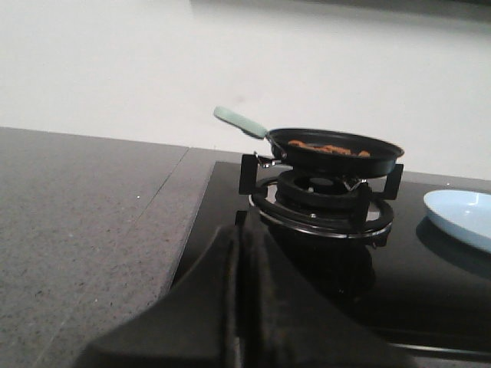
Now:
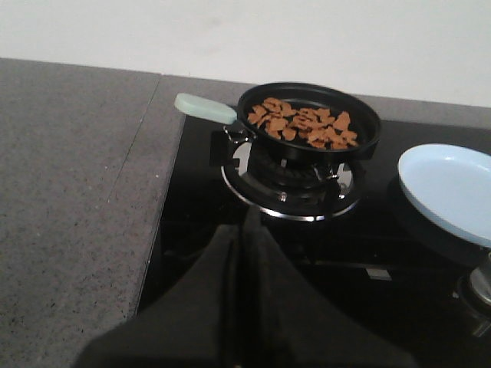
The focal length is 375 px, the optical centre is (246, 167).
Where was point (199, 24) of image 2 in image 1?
[226, 103]
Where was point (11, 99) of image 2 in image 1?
[53, 154]
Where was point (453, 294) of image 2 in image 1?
out of view
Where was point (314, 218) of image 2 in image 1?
[346, 236]
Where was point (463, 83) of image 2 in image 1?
[472, 157]
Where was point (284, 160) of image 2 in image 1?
[311, 188]
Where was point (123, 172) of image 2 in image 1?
[154, 201]
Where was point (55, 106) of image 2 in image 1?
[93, 160]
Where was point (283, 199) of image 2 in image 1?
[313, 218]
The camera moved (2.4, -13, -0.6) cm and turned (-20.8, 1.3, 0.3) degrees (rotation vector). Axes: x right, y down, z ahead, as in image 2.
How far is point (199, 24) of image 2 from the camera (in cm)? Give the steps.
In image 1: (226, 103)
Lens distortion: small
Corrected for the turn = (226, 103) rotated by (20.8, -1.3, -0.3) degrees = (213, -54)
Disparity in y = -54 - 24 = -78 px
Pixels from centre = -54 - 167 = -221 px
Depth = (focal length * move down - pixels from centre * move ahead) / disparity = (375 * (-13) - (-221) * (-0.6)) / (-78) = (-4875 - 132.6) / (-78) = -5007.6 / (-78) = 64.2 cm
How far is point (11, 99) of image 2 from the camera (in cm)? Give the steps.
In image 1: (53, 154)
Lens distortion: small
Corrected for the turn = (53, 154) rotated by (20.8, -1.3, -0.3) degrees = (25, 10)
Disparity in y = 10 - 99 = -89 px
Pixels from centre = 10 - 167 = -157 px
Depth = (focal length * move down - pixels from centre * move ahead) / disparity = (375 * (-13) - (-157) * (-0.6)) / (-89) = (-4875 - 94.2) / (-89) = -4969.2 / (-89) = 55.8 cm
